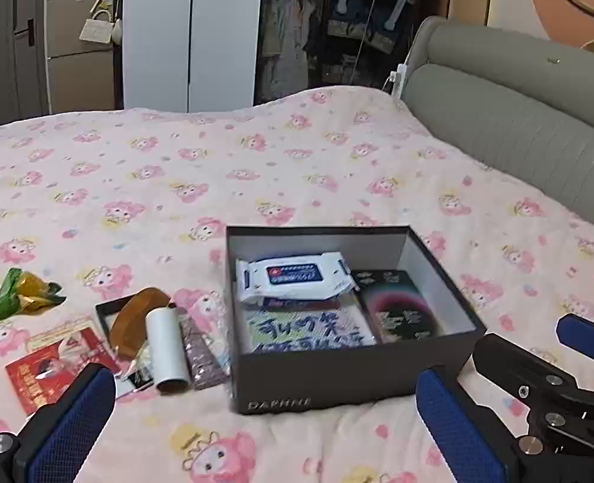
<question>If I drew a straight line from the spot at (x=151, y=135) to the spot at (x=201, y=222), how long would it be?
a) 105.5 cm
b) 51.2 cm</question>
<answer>b</answer>
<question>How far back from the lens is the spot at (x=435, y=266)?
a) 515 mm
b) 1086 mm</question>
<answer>a</answer>
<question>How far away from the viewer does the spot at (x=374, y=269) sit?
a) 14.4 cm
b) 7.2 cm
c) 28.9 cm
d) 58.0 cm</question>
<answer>d</answer>
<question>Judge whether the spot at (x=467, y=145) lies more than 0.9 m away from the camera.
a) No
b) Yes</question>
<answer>b</answer>
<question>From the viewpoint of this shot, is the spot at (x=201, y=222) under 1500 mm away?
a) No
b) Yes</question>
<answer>b</answer>
